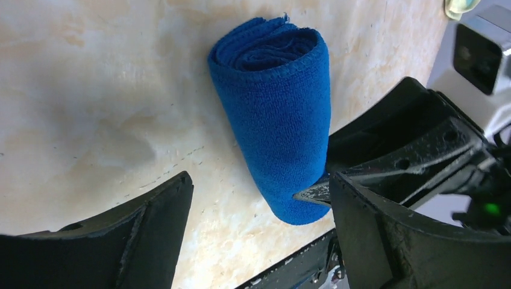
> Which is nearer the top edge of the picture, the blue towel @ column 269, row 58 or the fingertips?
The blue towel @ column 269, row 58 is closer to the top edge than the fingertips.
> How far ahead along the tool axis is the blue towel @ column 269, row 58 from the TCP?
Around 5.7 cm to go.
